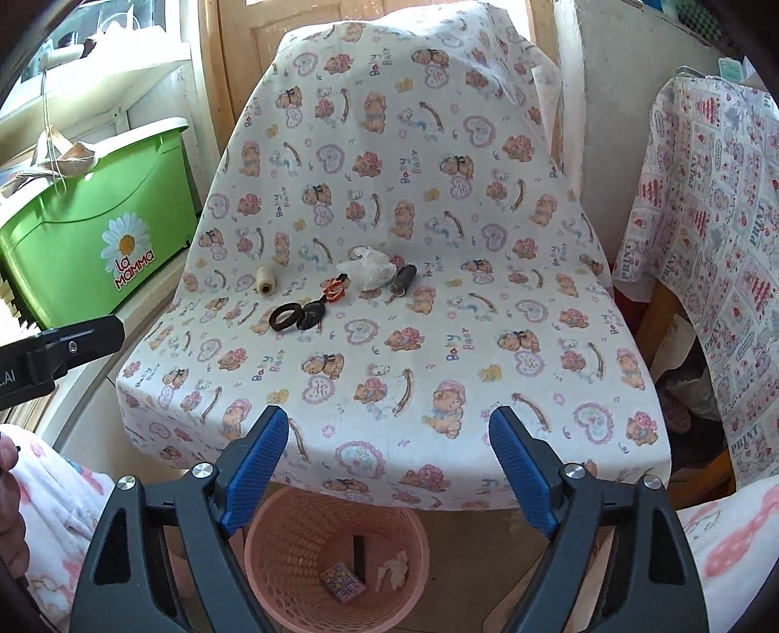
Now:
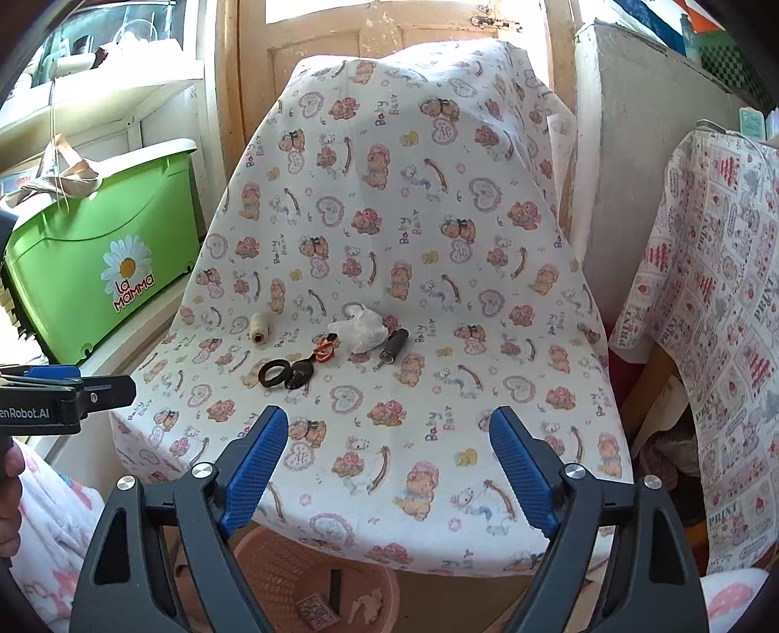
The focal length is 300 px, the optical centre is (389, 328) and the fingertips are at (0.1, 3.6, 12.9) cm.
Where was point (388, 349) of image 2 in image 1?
[398, 282]
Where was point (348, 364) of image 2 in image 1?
[360, 301]
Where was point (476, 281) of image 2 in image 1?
[478, 216]
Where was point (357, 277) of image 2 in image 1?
[361, 220]
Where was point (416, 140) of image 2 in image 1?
[410, 86]
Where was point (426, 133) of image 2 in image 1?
[419, 79]
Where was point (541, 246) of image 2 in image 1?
[537, 177]
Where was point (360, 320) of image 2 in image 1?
[368, 258]
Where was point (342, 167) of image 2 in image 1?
[340, 116]
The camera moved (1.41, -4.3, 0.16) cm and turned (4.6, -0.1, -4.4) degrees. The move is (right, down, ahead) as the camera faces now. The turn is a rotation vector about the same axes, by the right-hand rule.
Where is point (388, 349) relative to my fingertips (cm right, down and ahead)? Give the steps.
Same point in image 1: (398, 282)
Lens distortion: small
Without the rotation = (398, 282) rotated by (-4.6, 0.1, 4.4) degrees = (401, 307)
Shift in y = 307 - 349 = -42 px
Pixels from centre = 307 - 328 = -21 px
Depth = (focal length * move down - pixels from centre * move ahead) / shift = (300 * (-4.3) - (-21) * 0.16) / (-42) = (-1290 - (-3.36)) / (-42) = -1286.64 / (-42) = 30.6 cm
Right of the camera = (x - centre x) * depth / focal length = (388 - 389) * 30.6 / 300 = -0.1 cm
Down from the camera = (y - centre y) * depth / focal length = (349 - 328) * 30.6 / 300 = 2.1 cm
From the fingertips = (right, down, depth) - fingertips = (-0.1, 2.1, 30.6) - (0.1, 3.6, 12.9) = (-0.2, -1.5, 17.7) cm
Between the fingers? no
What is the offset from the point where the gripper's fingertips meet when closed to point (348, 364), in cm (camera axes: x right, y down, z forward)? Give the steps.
Same point in image 1: (360, 301)
Lens distortion: small
Without the rotation = (360, 301) rotated by (-4.6, 0.1, 4.4) degrees = (362, 323)
Shift in y = 323 - 364 = -41 px
Pixels from centre = 323 - 328 = -5 px
Depth = (focal length * move down - pixels from centre * move ahead) / shift = (300 * (-4.3) - (-5) * 0.16) / (-41) = (-1290 - (-0.8)) / (-41) = -1289.2 / (-41) = 31.4 cm
Right of the camera = (x - centre x) * depth / focal length = (348 - 389) * 31.4 / 300 = -4.3 cm
Down from the camera = (y - centre y) * depth / focal length = (364 - 328) * 31.4 / 300 = 3.8 cm
From the fingertips = (right, down, depth) - fingertips = (-4.3, 3.8, 31.4) - (0.1, 3.6, 12.9) = (-4.4, 0.2, 18.5) cm
Between the fingers? no
